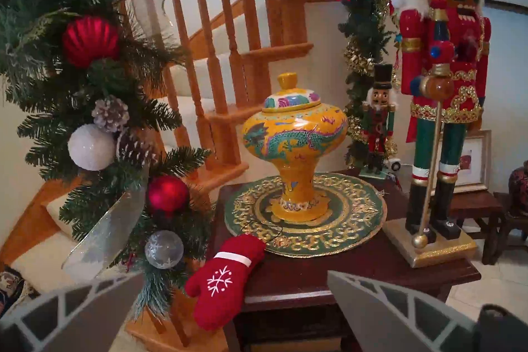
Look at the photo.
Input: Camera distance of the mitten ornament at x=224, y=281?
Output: 29.8 centimetres.
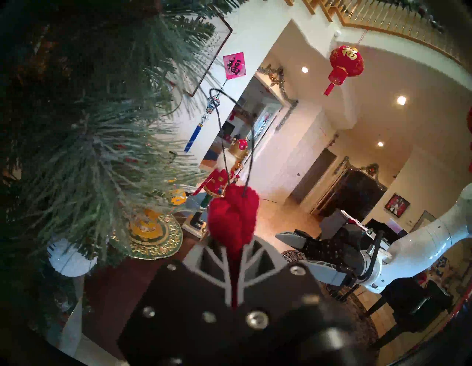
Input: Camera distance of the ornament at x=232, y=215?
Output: 9.9 centimetres.
